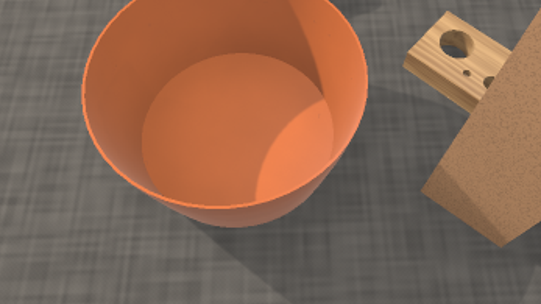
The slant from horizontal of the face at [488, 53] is 0°.
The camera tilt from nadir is 25°.
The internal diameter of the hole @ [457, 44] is 1 inch.
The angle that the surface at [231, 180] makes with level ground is 0°.
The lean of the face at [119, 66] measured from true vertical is 9°.
